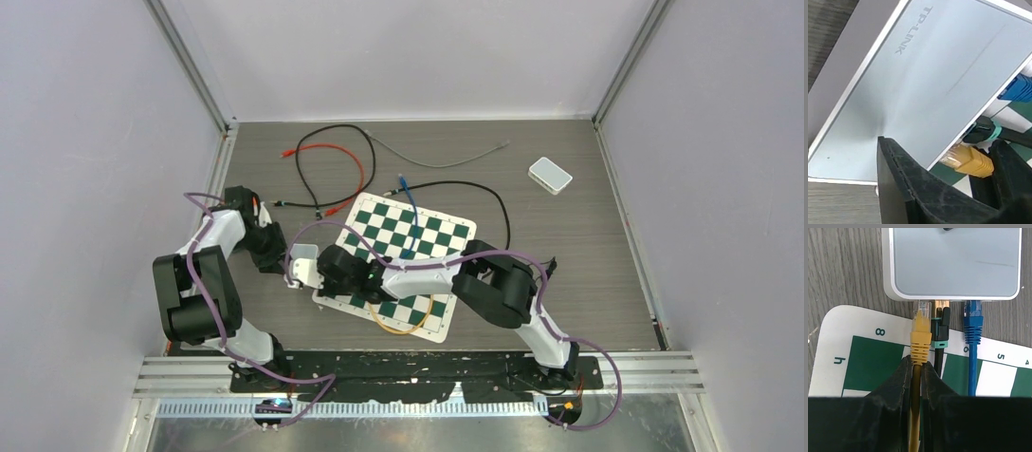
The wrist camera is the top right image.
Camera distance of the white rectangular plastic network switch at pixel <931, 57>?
0.136m.
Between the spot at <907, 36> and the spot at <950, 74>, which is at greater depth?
The spot at <950, 74>.
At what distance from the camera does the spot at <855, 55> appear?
0.129m.
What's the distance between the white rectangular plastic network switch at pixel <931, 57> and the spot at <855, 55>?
0.027m.
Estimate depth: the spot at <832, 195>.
0.220m.
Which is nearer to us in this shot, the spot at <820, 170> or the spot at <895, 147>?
The spot at <895, 147>.
